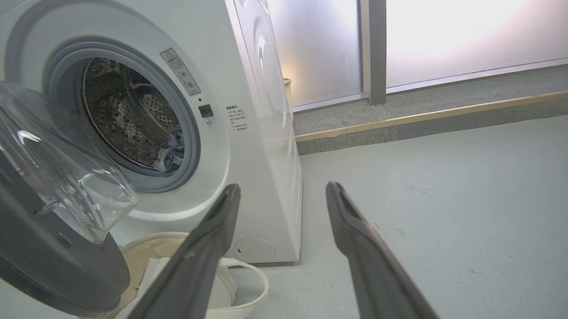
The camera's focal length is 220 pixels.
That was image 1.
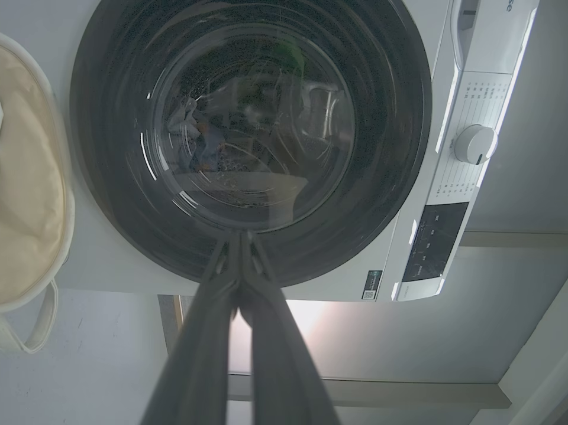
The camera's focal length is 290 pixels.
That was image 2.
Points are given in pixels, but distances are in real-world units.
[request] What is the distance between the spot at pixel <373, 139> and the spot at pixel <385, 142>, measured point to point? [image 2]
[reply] about 1.7 centimeters
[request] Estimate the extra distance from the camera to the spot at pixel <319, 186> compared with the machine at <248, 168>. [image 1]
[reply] about 45.9 centimeters
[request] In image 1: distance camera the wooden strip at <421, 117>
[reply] about 103.2 centimeters
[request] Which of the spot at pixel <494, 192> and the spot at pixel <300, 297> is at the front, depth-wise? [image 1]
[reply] the spot at pixel <300, 297>
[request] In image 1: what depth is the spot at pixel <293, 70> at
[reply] about 129.3 centimeters
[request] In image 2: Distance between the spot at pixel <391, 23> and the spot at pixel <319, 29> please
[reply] about 8.7 centimeters
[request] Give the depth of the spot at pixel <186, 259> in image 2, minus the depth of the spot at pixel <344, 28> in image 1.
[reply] -71.9 centimeters
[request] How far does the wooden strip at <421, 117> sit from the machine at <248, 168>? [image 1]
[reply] about 96.9 centimeters
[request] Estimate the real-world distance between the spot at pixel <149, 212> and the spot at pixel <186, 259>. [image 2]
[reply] about 9.5 centimeters
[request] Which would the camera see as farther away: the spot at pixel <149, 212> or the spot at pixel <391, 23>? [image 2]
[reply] the spot at pixel <149, 212>
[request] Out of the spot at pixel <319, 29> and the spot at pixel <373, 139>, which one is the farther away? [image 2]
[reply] the spot at pixel <373, 139>
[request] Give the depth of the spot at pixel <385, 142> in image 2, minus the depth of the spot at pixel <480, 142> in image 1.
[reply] -48.9 centimeters
